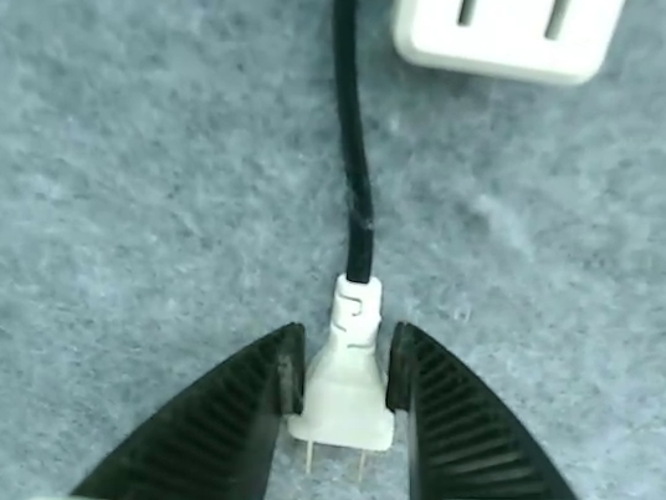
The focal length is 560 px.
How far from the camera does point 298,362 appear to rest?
11.7 cm

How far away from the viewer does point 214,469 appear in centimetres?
8.6

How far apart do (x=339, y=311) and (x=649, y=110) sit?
68 mm

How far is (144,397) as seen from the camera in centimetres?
14.0

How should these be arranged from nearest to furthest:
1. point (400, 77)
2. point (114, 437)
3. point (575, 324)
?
point (400, 77)
point (575, 324)
point (114, 437)

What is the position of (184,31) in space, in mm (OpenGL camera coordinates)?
(-26, 38, -96)

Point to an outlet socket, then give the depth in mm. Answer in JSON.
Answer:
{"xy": [516, 8], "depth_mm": 73}

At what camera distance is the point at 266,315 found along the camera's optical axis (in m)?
0.12

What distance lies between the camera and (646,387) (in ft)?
0.41

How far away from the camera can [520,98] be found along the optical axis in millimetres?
97

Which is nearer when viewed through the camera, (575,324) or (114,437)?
(575,324)

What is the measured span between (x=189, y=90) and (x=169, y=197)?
0.073ft

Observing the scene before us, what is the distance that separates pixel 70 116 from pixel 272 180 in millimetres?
39

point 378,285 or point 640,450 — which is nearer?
point 378,285

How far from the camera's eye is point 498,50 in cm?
7.6

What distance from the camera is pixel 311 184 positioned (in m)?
0.11

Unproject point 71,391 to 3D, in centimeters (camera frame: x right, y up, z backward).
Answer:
(-6.5, -3.5, -14.1)

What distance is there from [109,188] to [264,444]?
58mm
